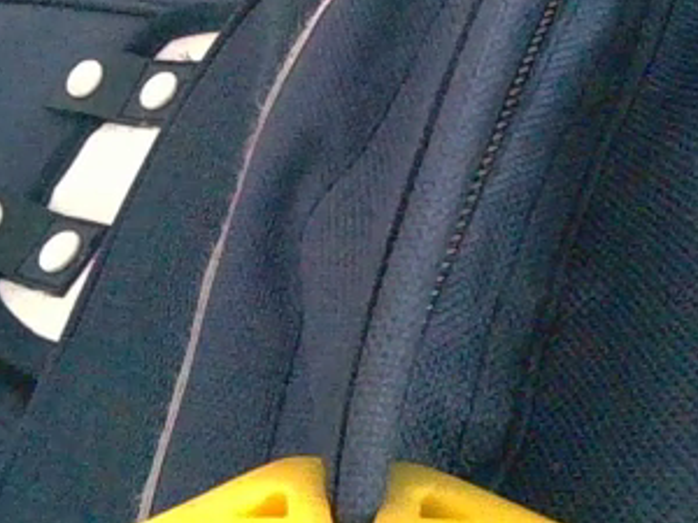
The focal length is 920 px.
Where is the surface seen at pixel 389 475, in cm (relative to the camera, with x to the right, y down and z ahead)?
(0.4, 2.0, 8.8)

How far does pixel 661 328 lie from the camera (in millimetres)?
101

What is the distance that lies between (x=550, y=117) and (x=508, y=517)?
0.167 ft

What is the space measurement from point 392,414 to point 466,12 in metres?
0.047

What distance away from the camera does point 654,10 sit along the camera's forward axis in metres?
0.119

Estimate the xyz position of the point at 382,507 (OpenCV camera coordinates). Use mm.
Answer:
(3, 21, 82)

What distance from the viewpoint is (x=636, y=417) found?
10.0cm

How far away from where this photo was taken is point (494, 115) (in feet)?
0.334

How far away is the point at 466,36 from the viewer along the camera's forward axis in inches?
4.00

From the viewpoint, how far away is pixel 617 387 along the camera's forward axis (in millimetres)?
103

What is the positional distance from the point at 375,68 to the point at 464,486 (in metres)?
0.061

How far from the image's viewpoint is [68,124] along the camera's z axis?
336mm

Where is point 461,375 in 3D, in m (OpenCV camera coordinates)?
(0.013, 0.013, 0.108)

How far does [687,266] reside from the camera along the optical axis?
10.2 centimetres

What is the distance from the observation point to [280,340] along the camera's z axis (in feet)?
0.426
